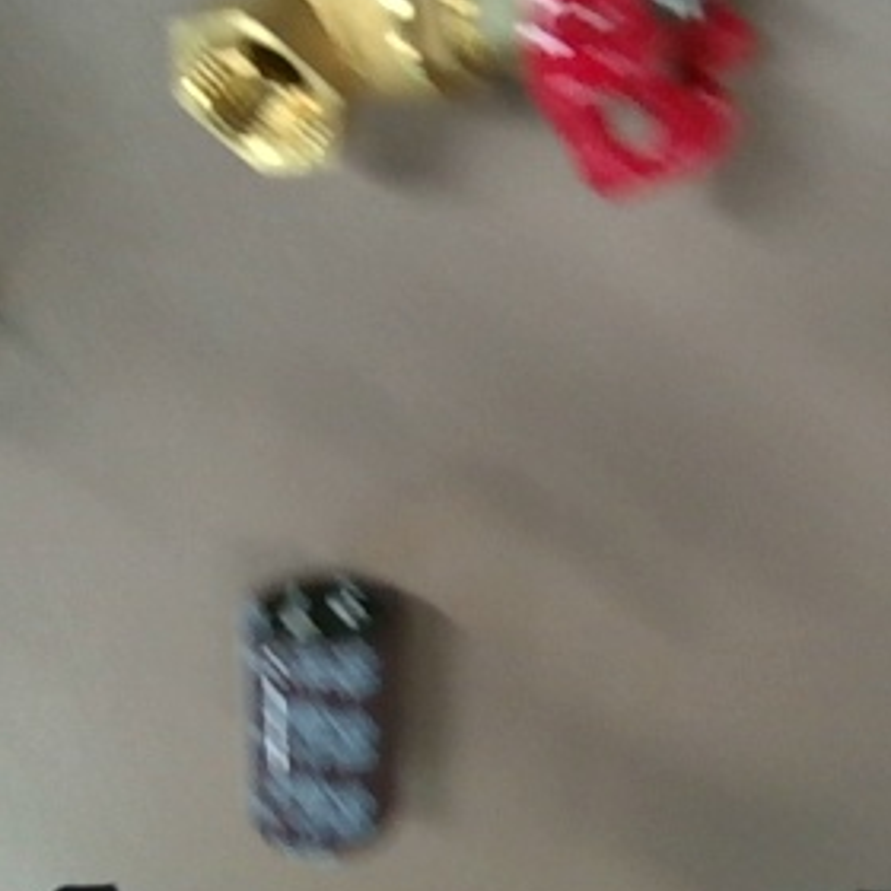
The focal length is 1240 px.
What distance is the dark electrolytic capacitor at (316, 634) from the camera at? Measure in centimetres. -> The depth is 22 centimetres.
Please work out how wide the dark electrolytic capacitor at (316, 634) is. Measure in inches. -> Just about 1 inch.
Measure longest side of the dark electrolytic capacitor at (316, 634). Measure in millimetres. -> It's 52 millimetres long.
